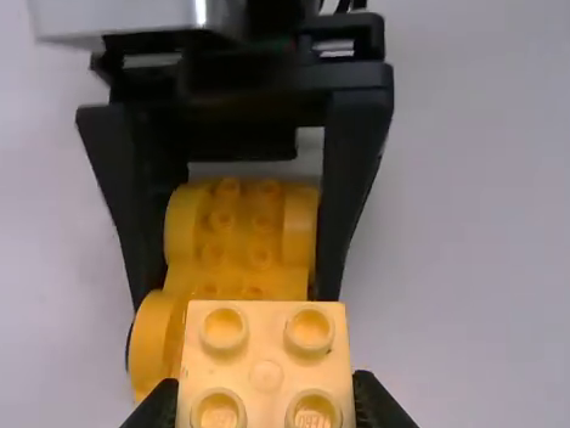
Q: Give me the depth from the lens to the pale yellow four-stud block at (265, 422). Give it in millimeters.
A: 83
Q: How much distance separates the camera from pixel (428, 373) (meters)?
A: 0.166
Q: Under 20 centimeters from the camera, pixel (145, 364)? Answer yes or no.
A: Yes
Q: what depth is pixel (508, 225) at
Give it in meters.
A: 0.205
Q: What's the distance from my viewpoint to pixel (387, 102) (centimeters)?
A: 14.4
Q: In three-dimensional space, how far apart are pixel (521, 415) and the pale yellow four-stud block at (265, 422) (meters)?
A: 0.114
